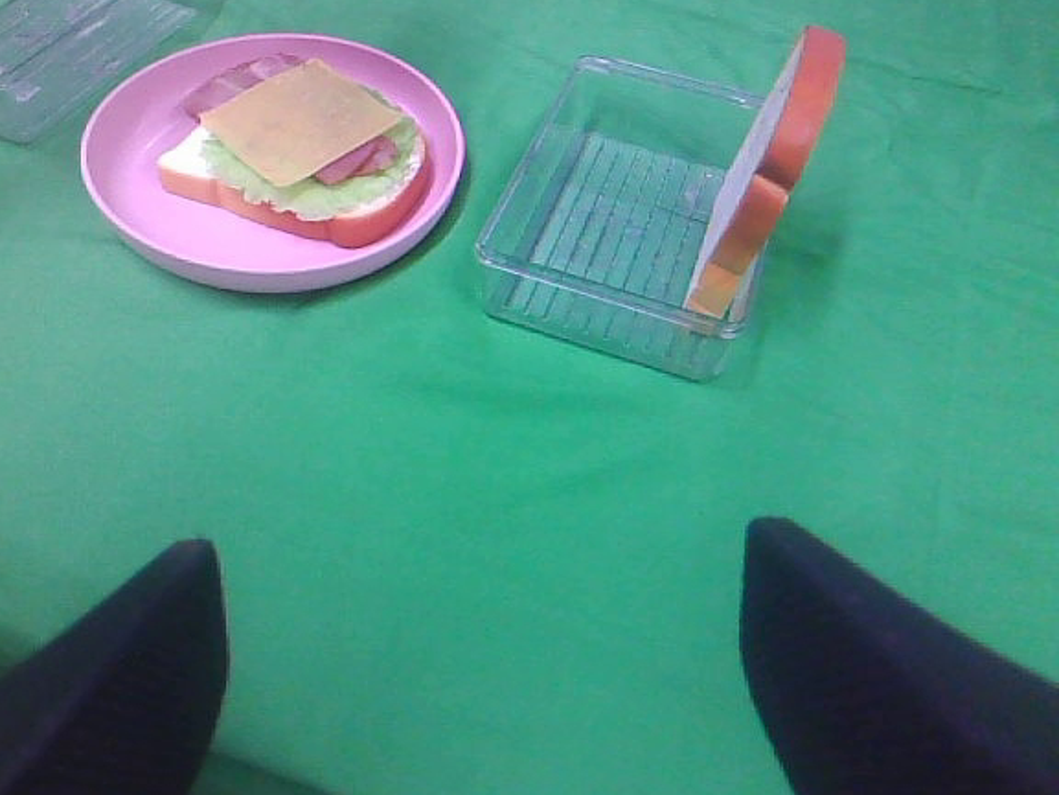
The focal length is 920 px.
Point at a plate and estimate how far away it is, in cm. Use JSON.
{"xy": [210, 247], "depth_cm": 48.7}
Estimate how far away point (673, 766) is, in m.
0.332
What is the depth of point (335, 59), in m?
0.575
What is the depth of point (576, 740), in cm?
33.6
